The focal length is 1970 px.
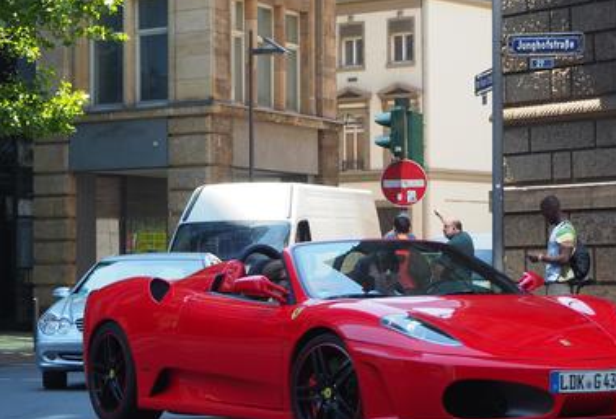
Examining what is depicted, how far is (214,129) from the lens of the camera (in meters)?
40.1

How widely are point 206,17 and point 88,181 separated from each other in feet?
15.1

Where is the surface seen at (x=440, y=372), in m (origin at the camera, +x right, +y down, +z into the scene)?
(0.65, 0.80, 9.68)

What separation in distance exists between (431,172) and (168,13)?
93.6ft

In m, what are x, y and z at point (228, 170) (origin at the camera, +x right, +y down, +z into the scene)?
(-1.62, -0.80, 40.45)

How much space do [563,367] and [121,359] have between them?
3732 millimetres

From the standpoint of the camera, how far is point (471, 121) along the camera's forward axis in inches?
2756

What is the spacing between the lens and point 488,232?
218 feet

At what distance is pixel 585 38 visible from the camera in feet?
79.6

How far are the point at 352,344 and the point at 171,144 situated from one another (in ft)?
101

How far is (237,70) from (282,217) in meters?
17.2

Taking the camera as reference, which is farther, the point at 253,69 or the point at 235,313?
the point at 253,69

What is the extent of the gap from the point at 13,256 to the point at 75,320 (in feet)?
77.9

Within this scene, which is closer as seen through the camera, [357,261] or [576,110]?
[357,261]

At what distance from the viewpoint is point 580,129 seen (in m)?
24.4

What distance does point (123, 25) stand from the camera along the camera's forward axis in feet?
138

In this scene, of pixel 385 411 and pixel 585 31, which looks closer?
pixel 385 411

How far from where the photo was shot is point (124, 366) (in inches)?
492

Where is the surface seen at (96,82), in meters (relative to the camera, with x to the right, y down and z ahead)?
(-4.51, -2.72, 42.30)

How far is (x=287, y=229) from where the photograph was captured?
983 inches

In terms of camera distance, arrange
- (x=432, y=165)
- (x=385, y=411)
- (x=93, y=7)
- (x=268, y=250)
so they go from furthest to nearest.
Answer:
(x=432, y=165), (x=93, y=7), (x=268, y=250), (x=385, y=411)

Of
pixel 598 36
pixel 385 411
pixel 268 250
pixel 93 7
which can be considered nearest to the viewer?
pixel 385 411

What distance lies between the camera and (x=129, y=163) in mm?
41160
